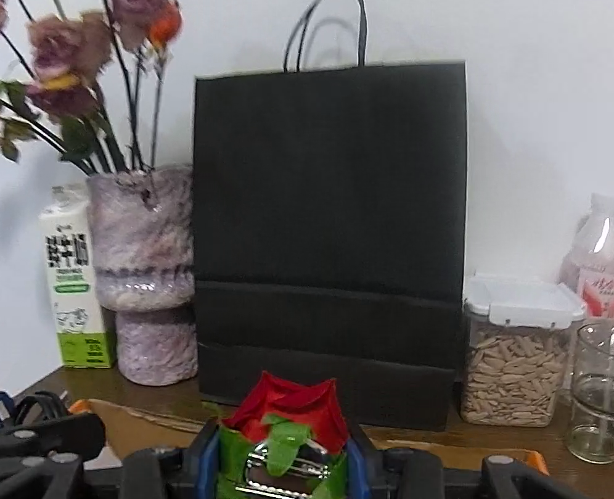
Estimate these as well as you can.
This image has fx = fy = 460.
The surface at (130, 411) or the surface at (263, 136), which one's closer?
A: the surface at (263, 136)
B: the surface at (130, 411)
B
what is distance of the surface at (471, 437) to the camera
A: 58.5 centimeters
B: 38.4 centimeters
B
Straight-line distance, the surface at (25, 257) to the surface at (224, 264)?
A: 72.1 centimeters
B: 44.7 centimeters
B
